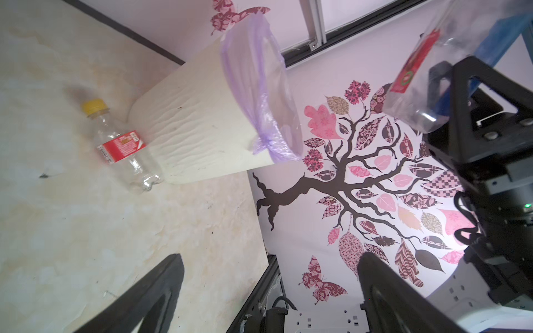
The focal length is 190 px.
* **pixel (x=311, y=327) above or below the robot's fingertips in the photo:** below
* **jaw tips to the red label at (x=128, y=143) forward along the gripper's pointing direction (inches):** 8.9
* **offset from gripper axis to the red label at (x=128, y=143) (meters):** 0.230 left, then 0.030 down
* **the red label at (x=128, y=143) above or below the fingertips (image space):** above
